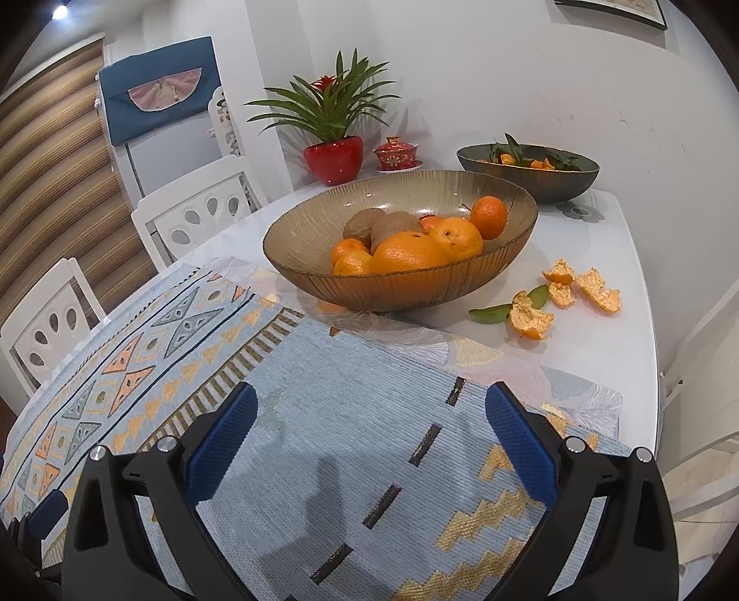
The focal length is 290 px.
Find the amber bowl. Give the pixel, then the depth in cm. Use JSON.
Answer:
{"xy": [300, 250], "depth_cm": 30.7}

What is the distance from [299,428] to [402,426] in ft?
0.208

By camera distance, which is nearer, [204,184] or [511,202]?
[511,202]

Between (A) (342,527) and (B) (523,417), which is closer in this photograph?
(B) (523,417)

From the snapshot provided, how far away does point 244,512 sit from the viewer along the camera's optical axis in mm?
118

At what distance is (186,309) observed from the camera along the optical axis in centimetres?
30.3

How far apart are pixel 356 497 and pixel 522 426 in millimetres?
93

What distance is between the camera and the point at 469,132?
55.0cm

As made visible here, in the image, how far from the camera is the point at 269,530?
0.359 ft

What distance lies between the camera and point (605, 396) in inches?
4.92

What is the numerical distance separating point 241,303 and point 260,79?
67.7cm

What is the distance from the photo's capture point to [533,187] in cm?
34.1

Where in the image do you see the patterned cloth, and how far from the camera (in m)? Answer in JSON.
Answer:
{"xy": [324, 416], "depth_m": 0.165}

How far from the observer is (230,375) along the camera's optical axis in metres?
0.207

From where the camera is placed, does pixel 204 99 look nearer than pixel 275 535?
No

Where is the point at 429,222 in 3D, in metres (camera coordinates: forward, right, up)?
(0.300, 0.065, 0.091)

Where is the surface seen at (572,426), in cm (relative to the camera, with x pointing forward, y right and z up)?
(11.8, 11.2, -6.7)

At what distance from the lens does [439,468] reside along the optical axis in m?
0.124

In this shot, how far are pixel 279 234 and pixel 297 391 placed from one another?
0.178 meters
